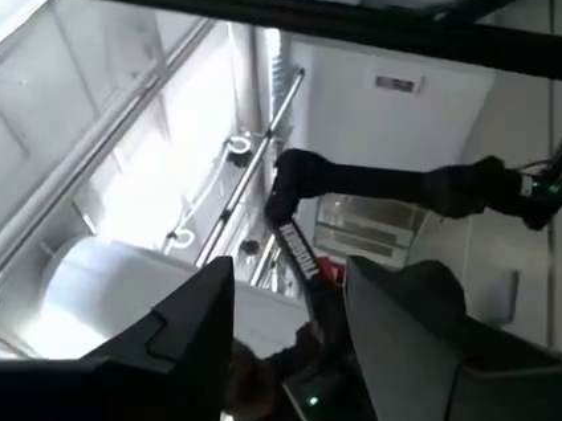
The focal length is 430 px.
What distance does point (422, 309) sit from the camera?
0.077 m

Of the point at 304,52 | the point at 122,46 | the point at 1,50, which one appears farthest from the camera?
the point at 304,52

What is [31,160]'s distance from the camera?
2295 mm

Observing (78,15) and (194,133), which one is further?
(194,133)

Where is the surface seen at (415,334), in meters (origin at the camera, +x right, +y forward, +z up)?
(0.023, 0.075, -0.021)

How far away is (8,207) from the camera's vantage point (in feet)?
7.389

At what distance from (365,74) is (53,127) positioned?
8.969ft

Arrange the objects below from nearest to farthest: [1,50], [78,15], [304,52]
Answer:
[1,50] < [78,15] < [304,52]

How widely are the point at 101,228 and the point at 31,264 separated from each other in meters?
0.577

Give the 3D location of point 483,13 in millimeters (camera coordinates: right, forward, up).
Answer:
(202, 436, 197)

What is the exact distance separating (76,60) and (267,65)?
76.01 inches

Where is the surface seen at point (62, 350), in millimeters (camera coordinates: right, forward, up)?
(-1426, 2730, -915)

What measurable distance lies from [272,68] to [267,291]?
223.7 cm

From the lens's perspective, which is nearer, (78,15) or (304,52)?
(78,15)

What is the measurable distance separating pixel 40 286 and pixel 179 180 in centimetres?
140.7

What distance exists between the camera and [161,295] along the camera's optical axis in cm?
241.4

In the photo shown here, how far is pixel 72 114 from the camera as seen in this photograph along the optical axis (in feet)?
8.054

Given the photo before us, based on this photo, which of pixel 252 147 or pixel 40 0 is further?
pixel 252 147

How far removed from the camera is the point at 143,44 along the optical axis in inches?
109.63

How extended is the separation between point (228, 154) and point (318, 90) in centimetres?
109.9

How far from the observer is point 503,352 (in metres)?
0.063

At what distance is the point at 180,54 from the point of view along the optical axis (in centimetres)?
288.5

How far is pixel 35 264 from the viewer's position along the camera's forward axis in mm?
2467
